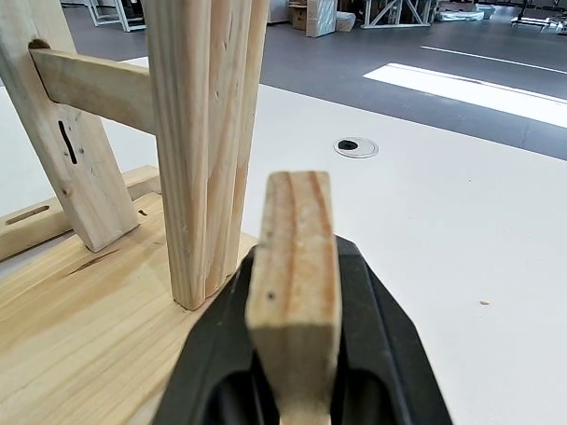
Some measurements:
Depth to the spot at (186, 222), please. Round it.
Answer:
Around 12 cm.
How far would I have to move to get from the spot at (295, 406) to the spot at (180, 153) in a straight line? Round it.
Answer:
Approximately 9 cm.
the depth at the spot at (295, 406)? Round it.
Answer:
Around 6 cm.
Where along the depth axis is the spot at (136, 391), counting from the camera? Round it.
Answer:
About 12 cm.
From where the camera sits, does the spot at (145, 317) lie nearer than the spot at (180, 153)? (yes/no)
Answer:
No
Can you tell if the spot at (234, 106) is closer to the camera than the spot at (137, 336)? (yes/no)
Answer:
Yes
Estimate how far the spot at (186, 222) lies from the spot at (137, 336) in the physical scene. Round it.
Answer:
approx 7 cm
